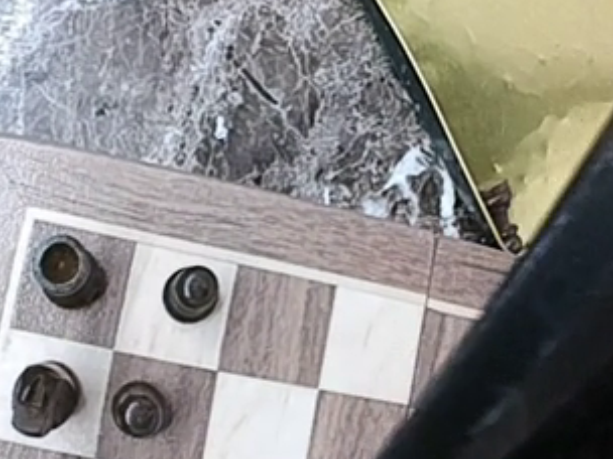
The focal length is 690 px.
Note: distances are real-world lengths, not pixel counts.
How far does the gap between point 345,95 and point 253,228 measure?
70 millimetres

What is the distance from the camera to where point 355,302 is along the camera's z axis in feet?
0.664

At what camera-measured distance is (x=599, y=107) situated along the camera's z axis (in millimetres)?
268

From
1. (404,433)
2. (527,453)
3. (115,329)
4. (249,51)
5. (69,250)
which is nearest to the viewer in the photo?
(527,453)

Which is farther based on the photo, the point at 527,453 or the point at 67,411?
the point at 67,411

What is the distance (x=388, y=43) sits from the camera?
25.0 cm

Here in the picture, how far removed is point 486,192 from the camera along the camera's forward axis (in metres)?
0.245

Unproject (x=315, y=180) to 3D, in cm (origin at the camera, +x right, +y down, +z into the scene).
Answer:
(0.3, -1.7, 23.3)

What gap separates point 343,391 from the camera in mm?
197

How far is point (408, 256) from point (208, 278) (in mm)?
62

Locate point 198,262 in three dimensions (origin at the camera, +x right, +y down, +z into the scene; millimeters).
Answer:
(-30, 9, 193)

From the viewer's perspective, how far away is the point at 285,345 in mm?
195

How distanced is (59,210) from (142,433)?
0.066 meters

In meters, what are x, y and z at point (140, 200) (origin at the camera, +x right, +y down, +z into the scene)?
(-0.047, -0.009, 0.192)

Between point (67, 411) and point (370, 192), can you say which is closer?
point (67, 411)

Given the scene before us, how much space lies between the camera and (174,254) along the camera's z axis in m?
0.192

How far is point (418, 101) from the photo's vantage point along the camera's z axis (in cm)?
24.8

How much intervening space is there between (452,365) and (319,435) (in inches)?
4.89

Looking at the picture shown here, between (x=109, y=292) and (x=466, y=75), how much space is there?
15.2cm

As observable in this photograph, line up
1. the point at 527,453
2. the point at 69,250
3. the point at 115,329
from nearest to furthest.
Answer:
the point at 527,453 < the point at 69,250 < the point at 115,329

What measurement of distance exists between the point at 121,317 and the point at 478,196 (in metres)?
0.127

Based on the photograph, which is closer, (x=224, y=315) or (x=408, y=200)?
(x=224, y=315)

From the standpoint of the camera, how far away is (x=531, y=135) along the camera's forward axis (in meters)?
0.256
